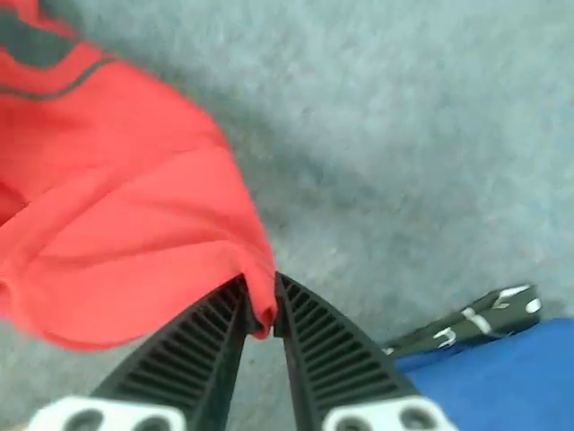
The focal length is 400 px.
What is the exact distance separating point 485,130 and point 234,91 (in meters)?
0.20

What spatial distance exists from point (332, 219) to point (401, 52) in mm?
139

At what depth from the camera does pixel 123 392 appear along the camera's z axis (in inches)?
3.16

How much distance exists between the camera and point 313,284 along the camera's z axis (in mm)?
303

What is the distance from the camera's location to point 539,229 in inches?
13.69

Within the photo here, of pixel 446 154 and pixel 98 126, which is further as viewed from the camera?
pixel 446 154

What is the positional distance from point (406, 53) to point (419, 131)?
60 millimetres

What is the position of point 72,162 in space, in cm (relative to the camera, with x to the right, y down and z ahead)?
(-10.6, -2.5, 19.3)

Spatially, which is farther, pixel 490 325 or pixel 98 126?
pixel 490 325

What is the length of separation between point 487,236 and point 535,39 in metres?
0.17

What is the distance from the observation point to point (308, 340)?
0.330 ft

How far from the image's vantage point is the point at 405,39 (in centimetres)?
31.2

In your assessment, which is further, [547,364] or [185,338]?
[547,364]

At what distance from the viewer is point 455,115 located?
0.32 meters

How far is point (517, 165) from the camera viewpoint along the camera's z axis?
340mm

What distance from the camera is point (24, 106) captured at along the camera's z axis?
0.19 m

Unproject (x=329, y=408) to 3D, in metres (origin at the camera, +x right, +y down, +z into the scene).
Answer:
(0.007, 0.038, 0.080)
